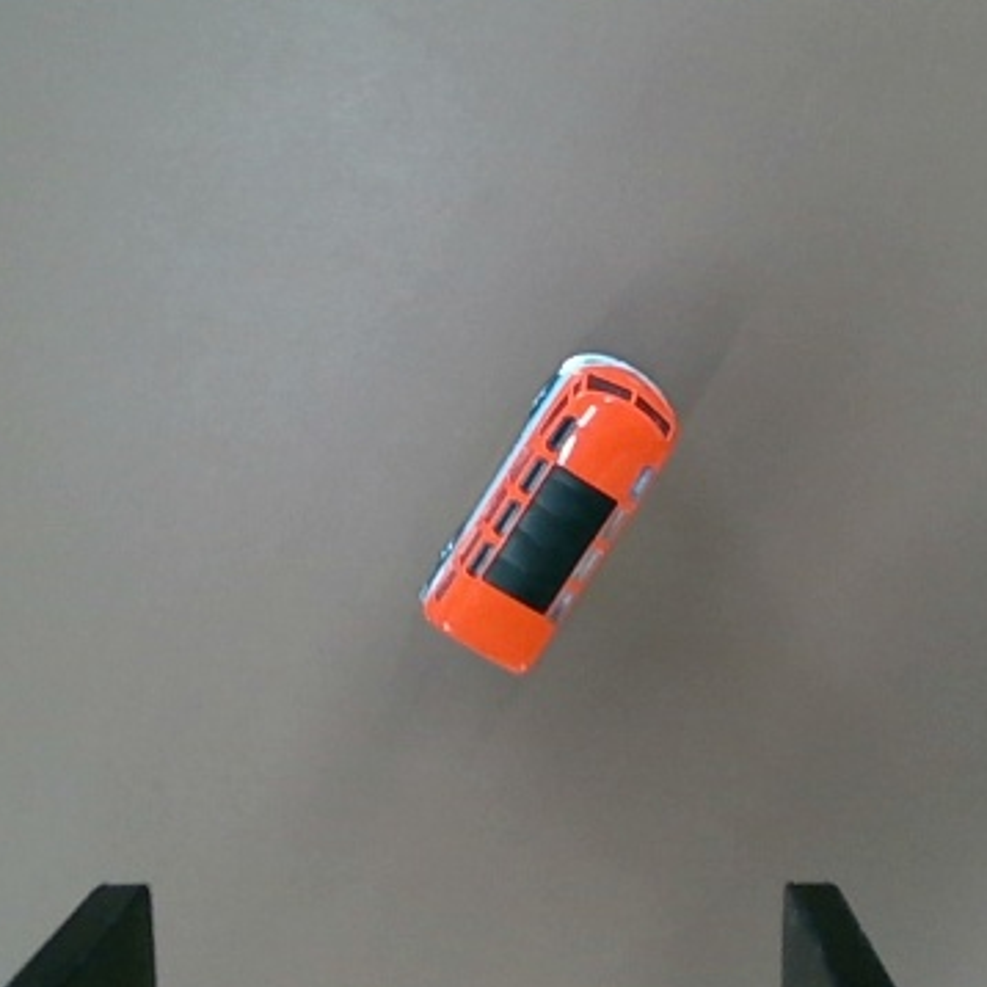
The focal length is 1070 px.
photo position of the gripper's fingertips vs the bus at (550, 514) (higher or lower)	Lower.
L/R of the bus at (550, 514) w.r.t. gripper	Right.
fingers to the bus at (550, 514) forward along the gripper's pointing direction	22.0 centimeters.
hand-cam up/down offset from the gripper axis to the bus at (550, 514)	Up: 3.8 centimeters.
